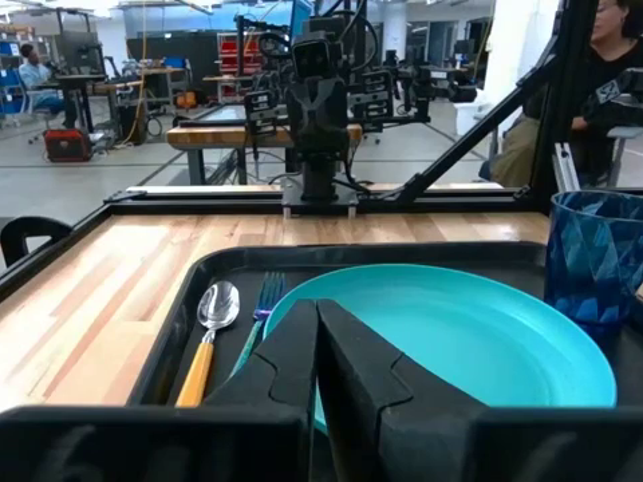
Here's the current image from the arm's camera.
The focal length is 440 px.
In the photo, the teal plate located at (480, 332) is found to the right of the gripper.
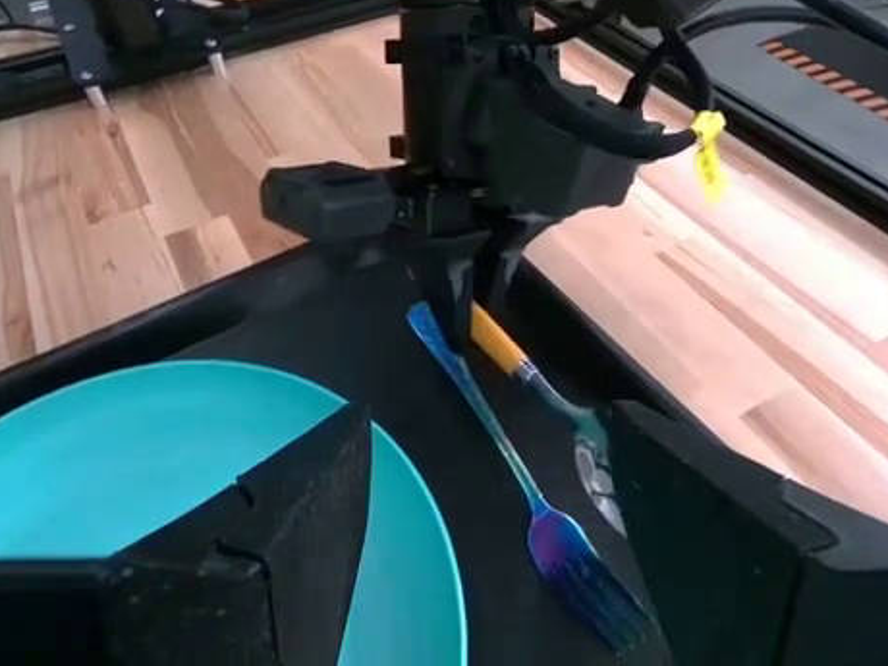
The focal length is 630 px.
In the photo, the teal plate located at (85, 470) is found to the left of the gripper.
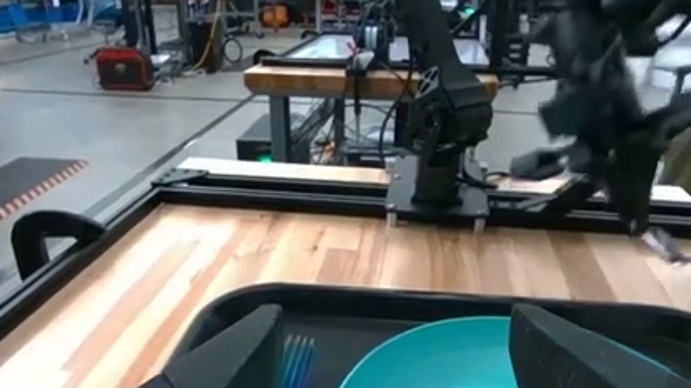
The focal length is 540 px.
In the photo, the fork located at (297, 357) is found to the left of the gripper.
